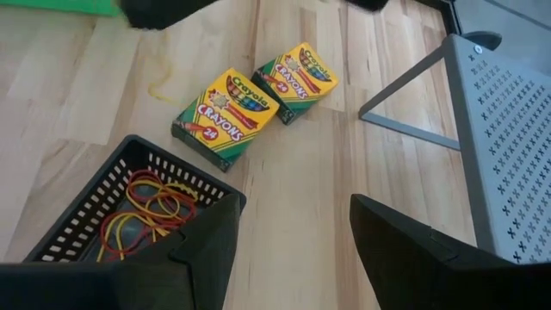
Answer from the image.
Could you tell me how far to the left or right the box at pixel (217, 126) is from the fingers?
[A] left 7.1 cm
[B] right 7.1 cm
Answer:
[A] left 7.1 cm
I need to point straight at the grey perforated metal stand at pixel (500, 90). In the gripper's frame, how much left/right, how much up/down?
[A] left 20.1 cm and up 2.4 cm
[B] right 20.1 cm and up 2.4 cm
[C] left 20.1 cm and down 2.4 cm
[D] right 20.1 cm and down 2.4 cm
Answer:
[B] right 20.1 cm and up 2.4 cm
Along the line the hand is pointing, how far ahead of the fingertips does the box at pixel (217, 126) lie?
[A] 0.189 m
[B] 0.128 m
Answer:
[A] 0.189 m
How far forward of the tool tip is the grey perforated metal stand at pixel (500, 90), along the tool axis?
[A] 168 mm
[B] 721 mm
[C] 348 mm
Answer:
[A] 168 mm
